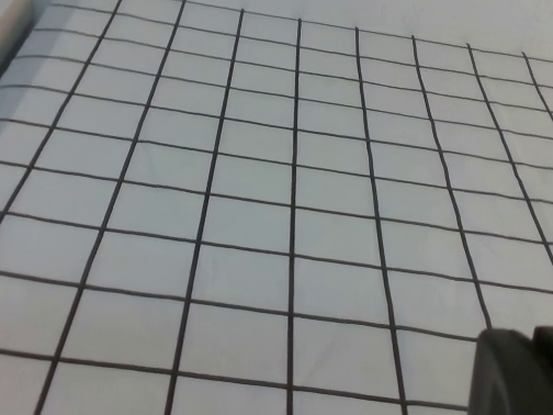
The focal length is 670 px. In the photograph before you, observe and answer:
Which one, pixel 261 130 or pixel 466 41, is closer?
pixel 261 130

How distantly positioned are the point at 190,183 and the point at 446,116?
20.7cm

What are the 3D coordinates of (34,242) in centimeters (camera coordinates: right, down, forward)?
(-12.0, 1.7, 33.4)

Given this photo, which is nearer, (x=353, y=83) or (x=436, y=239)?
(x=436, y=239)

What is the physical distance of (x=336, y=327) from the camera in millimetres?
320

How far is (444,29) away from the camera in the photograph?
57.9 centimetres

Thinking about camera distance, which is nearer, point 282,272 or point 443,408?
point 443,408

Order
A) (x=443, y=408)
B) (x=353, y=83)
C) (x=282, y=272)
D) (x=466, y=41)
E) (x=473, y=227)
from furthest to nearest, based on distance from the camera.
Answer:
(x=466, y=41)
(x=353, y=83)
(x=473, y=227)
(x=282, y=272)
(x=443, y=408)

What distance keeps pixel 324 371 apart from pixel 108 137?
20.1cm

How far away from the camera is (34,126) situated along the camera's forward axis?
15.96 inches

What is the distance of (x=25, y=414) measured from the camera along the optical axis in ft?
0.865

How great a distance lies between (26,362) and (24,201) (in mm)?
104

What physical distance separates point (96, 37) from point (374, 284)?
292 millimetres

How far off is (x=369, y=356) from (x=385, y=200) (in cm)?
12.0

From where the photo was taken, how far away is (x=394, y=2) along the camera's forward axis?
56.5cm

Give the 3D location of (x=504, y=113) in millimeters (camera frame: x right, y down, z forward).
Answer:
(170, -70, 503)

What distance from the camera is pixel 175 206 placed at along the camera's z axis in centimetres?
36.9

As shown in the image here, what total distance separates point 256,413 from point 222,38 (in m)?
0.332

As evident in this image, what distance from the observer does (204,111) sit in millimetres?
445

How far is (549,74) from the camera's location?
56.4 centimetres

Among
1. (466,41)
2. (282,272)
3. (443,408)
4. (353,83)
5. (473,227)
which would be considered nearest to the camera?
(443,408)

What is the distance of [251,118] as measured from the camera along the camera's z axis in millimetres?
448

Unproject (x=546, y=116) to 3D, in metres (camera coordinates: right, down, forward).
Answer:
(0.204, -0.068, 0.508)
